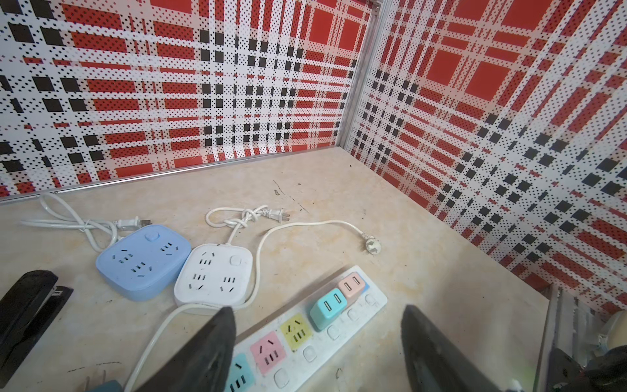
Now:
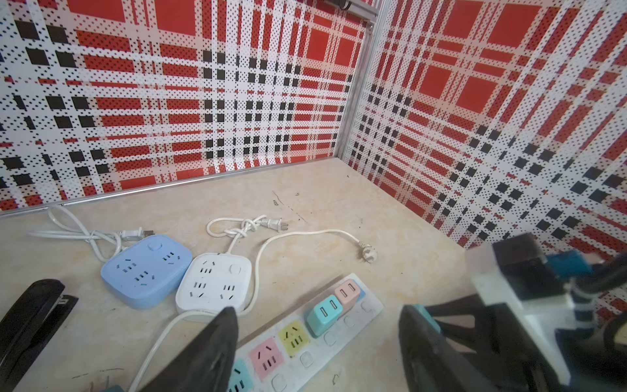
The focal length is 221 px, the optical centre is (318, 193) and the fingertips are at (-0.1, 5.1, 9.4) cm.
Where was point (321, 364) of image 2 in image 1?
[325, 359]
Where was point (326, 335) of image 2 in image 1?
[330, 329]
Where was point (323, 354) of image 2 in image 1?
[326, 348]
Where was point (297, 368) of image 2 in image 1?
[299, 363]
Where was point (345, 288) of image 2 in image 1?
[349, 281]
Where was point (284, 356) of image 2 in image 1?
[287, 350]
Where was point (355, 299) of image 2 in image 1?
[359, 292]
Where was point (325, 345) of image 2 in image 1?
[328, 339]
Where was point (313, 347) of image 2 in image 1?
[316, 341]
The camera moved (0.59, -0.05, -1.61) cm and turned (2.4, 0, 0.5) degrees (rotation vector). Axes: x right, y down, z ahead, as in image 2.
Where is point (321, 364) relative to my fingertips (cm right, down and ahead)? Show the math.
Match in image 1: (325, 359)
Lens distortion: small
Corrected for the turn = (325, 359) rotated by (-2.4, 0, -0.5) degrees = (327, 374)
Disparity in y = 374 - 364 = 10 px
Pixels from centre = 374 - 193 = 181 px
Depth = (focal length · move down - pixels from centre · move ahead) / disparity = (221 · (-0.05) - 181 · (-1.61)) / 10 = (-11.05 - (-291.41)) / 10 = 280.36 / 10 = 28.0 cm
Right of the camera ≈ 0.4 cm
Down from the camera ≈ 20.3 cm
From the fingertips = (right, down, depth) - fingertips = (0.4, 20.3, 28.0) - (-0.1, 5.1, 9.4) = (0.5, 15.2, 18.6) cm
Would the fingertips close on that exact spot? no
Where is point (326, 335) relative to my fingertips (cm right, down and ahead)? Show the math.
Match in image 1: (330, 329)
Lens distortion: small
Corrected for the turn = (330, 329) rotated by (-2.4, 0, -0.5) degrees = (332, 342)
Disparity in y = 342 - 335 = 7 px, too small to triangulate
Depth by eye ≈ 31.6 cm
Right of the camera ≈ 1.2 cm
Down from the camera ≈ 19.1 cm
From the fingertips = (right, down, depth) - fingertips = (1.2, 19.1, 31.6) - (-0.1, 5.1, 9.4) = (1.3, 14.0, 22.2) cm
Would the fingertips close on that exact spot? no
